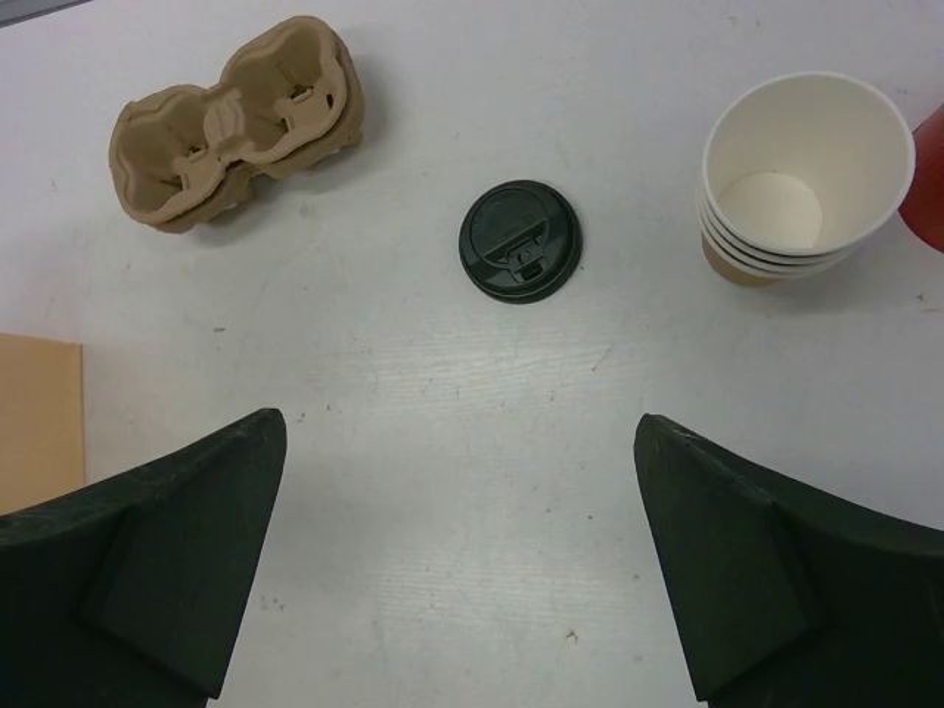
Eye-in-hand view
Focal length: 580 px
Q: Which arrow key, left or right, moves a cursor on this image from the cup toward the black lid? Format: JSON
A: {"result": "left"}
Q: If this photo were flipped top-to-bottom, would the black lid be to the left or right of the cup? Format: JSON
A: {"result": "left"}
